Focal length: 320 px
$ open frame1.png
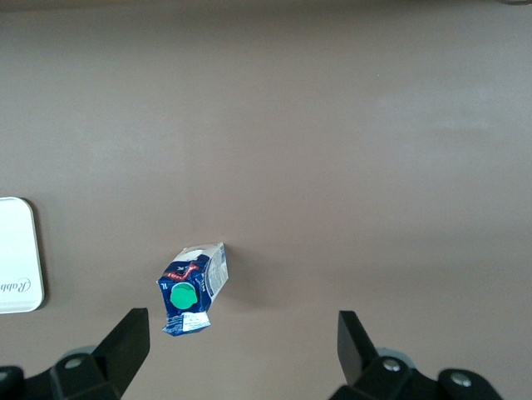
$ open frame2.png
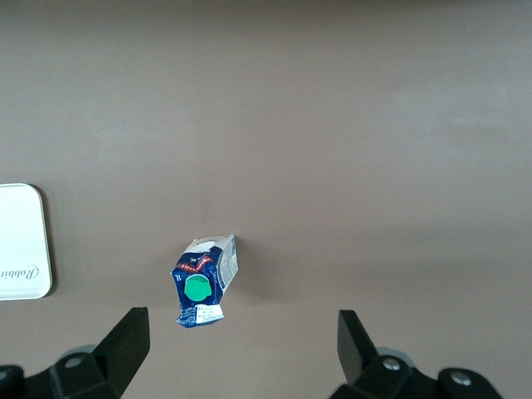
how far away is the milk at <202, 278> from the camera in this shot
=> approx. 16.1 in
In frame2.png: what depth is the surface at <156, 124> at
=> approx. 22.7 in
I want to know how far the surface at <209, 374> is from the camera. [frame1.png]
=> approx. 24.7 in
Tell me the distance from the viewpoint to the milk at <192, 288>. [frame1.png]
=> approx. 16.5 in
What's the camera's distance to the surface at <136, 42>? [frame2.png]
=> approx. 22.1 in
